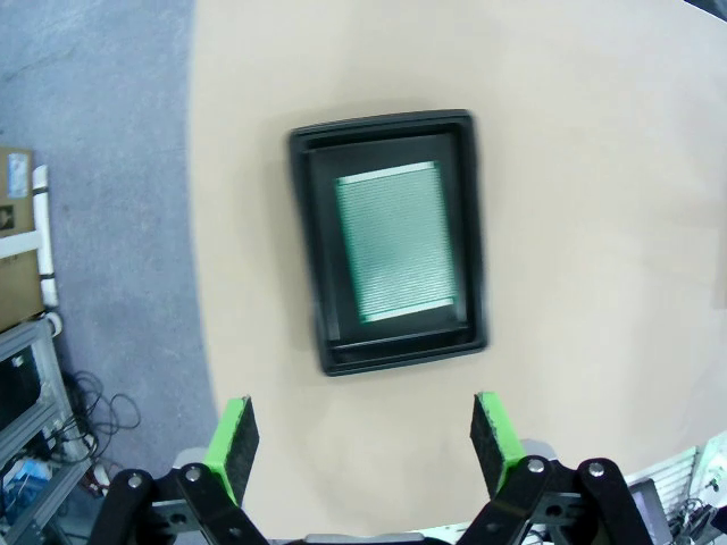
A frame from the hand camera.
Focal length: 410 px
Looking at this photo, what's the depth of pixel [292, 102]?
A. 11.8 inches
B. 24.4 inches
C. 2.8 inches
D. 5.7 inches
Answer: A
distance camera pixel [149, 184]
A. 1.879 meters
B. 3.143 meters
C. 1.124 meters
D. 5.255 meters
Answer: C
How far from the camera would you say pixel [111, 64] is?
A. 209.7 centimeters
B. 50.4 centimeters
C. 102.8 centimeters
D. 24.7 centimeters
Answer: C
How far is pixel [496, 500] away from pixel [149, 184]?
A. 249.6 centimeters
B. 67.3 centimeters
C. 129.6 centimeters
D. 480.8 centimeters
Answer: C
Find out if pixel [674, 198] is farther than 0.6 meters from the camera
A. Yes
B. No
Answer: B
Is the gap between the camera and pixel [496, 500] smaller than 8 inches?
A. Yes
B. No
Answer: A
